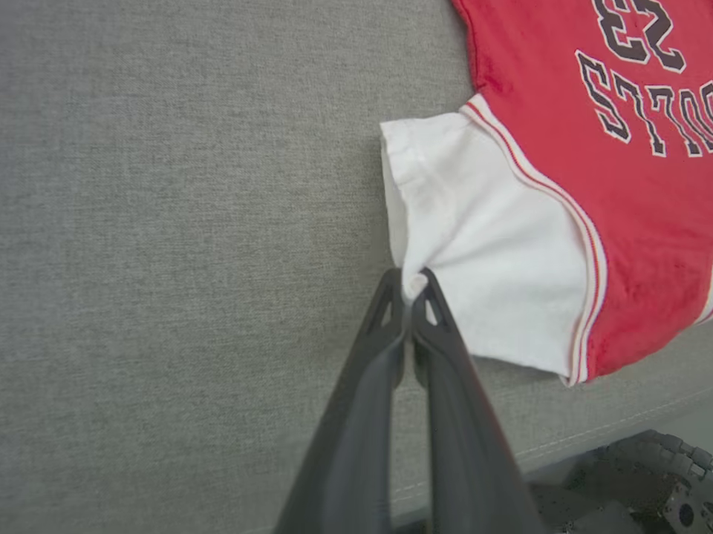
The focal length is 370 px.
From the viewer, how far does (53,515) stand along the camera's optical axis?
138 millimetres

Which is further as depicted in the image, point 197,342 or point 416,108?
point 416,108

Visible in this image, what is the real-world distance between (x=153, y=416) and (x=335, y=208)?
0.112 metres

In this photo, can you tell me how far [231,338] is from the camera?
0.513 feet

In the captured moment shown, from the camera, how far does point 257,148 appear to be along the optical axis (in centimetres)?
16.9

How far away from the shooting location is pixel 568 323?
0.532ft

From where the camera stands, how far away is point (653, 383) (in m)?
0.204

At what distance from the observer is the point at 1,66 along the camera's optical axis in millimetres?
154

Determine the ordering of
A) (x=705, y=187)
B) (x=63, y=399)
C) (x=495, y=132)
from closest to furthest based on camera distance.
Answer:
(x=63, y=399), (x=495, y=132), (x=705, y=187)

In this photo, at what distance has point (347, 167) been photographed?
6.92 inches

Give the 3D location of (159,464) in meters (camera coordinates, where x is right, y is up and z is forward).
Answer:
(-0.075, -0.076, 0.147)

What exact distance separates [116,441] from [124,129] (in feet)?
0.411

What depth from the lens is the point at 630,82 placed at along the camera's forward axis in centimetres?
22.9

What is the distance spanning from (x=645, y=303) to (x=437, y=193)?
133 millimetres

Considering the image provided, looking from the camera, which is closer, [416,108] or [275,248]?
[275,248]

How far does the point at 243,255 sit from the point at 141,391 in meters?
0.065

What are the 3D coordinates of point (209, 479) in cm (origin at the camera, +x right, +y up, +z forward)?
(-5.8, -8.4, 15.0)

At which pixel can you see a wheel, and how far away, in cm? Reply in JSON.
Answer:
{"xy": [670, 482], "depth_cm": 36.8}
